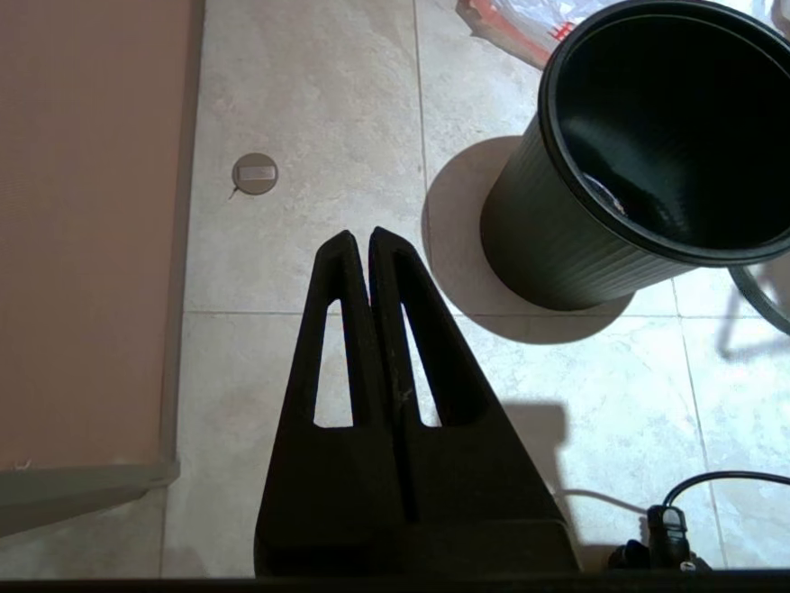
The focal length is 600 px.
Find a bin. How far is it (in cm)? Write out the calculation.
Pixel: (564, 250)
Opposite edges: (579, 24), (710, 267)
Span in pixels = √((710 - 579)² + (267 - 24)²) = 276 px
Physical span ≈ 23.9 cm
Depth = focal length · physical span / span in pixels = 600 · 23.9 / 276 = 52.0 cm
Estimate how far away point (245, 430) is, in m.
0.683
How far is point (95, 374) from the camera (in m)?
0.444
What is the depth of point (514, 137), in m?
0.801
